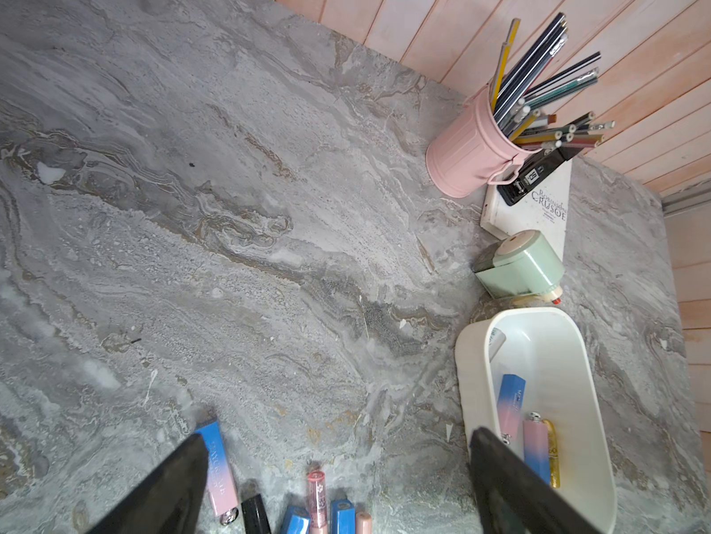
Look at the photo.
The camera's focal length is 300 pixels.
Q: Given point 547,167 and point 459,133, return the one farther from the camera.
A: point 547,167
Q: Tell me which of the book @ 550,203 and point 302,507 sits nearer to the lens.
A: point 302,507
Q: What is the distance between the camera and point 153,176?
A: 0.291 metres
